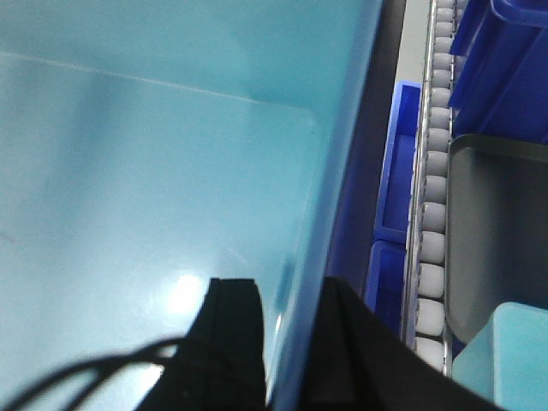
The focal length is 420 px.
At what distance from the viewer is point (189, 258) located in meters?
0.214

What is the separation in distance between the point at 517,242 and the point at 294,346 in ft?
1.406

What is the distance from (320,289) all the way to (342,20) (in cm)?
16.5

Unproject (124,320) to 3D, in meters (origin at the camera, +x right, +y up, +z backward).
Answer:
(-0.079, -0.069, -0.227)

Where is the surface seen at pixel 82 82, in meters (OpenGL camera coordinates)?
(-0.103, 0.059, -0.231)

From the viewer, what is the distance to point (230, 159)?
8.57 inches

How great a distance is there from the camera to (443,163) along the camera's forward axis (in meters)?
0.502

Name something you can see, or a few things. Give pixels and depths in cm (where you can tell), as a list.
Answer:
- thin black cable (86, 365)
- grey tray (492, 241): 43.7 cm

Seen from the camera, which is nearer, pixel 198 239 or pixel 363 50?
pixel 363 50

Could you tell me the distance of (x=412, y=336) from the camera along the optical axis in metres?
0.412

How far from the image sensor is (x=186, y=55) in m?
0.236

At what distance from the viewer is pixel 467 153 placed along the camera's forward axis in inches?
19.05

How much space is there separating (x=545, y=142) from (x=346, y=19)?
1.276 ft

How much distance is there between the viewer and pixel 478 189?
460mm

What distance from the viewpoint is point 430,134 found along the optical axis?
21.33 inches

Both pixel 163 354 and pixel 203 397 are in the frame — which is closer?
pixel 203 397

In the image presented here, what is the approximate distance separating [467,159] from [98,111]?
40.4 cm

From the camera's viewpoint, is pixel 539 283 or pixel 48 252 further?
pixel 539 283
